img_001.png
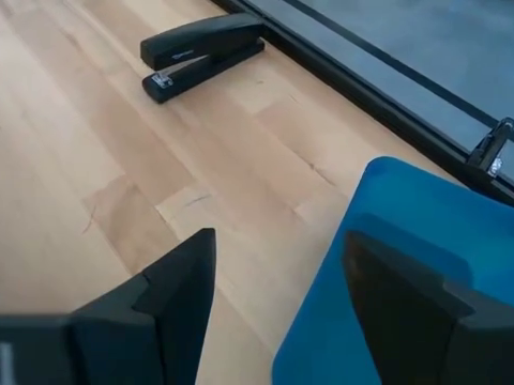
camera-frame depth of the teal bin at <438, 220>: 11.0 inches.
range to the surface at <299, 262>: 11.0 inches.
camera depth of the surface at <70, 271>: 10.4 inches.
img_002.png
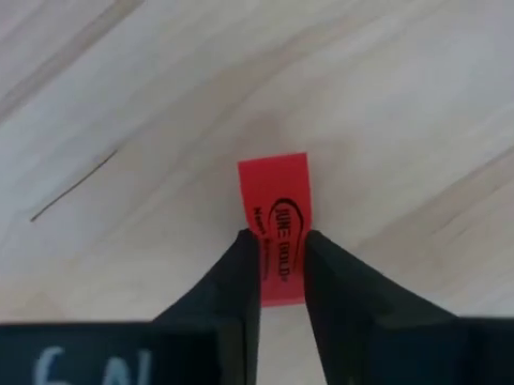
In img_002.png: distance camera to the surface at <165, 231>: 3.9 inches.
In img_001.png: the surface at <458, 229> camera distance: 10.9 inches.
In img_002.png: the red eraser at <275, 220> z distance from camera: 3.8 inches.
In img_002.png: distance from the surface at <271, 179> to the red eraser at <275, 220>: 0.5 inches.
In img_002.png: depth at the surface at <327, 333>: 3.2 inches.
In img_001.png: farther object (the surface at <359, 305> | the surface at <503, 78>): The surface at <503, 78>.
